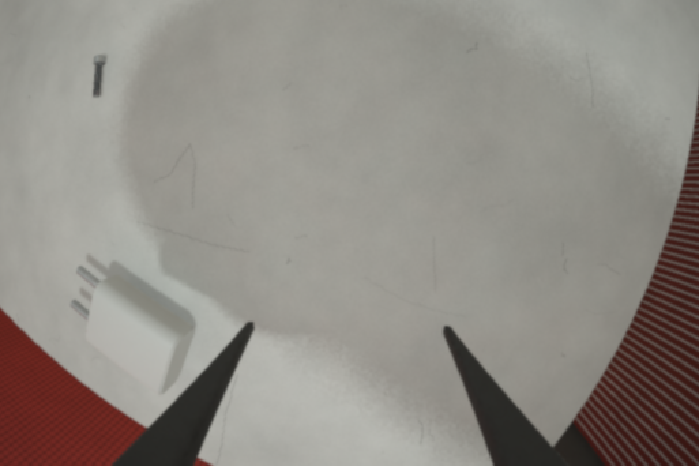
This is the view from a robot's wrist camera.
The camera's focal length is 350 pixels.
How far must the end effector move forward until its tips are level with the bolt?
0.9 inches.
Is the plug to the gripper's left or to its right?
Left.
How far must the end effector travel sideways and vertically to aim directly at the bolt?
Left: 4.5 inches, up: 4.1 inches.
The spot at (36, 252): nearer than 4.7 inches to the end effector's fingertips?
No.
Please estimate how far the spot at (91, 19) lies ahead of the gripper tips along its pointing axis.
1.3 inches.
